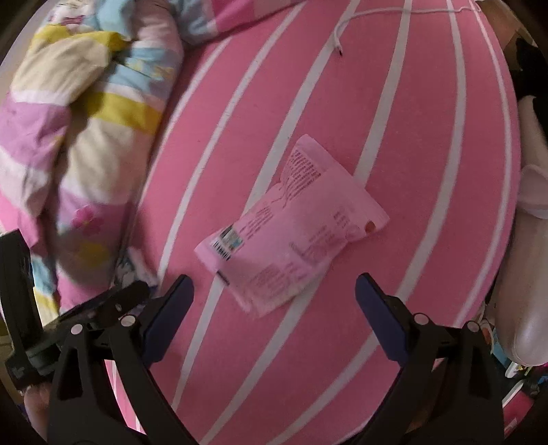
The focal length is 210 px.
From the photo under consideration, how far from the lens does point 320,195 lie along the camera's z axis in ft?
0.406

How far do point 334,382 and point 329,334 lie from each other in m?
0.051

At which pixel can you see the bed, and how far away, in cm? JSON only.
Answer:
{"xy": [427, 113], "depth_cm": 11.9}

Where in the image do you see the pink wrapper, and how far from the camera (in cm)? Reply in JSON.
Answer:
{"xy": [291, 233], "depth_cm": 12.8}

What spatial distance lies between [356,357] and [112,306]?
19.1 cm

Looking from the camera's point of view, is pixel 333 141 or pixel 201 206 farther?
pixel 201 206

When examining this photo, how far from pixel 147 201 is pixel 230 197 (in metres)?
0.103

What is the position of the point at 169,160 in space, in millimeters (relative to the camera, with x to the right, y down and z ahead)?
(-105, -59, 189)

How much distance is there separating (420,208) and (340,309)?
9.1 cm

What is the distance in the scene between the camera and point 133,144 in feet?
0.541

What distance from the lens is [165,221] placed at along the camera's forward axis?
186 mm

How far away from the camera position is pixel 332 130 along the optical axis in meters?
0.143

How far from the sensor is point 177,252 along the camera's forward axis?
17.9 centimetres

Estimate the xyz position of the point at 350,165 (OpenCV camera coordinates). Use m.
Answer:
(0.053, -0.038, 0.139)

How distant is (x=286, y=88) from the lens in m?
0.157

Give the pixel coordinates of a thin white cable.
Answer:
(378, 10)

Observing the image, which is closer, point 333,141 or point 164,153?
point 333,141

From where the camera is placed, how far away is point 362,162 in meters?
0.136

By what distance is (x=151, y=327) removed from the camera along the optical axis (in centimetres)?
6.7

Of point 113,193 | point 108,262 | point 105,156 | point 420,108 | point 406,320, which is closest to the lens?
point 406,320
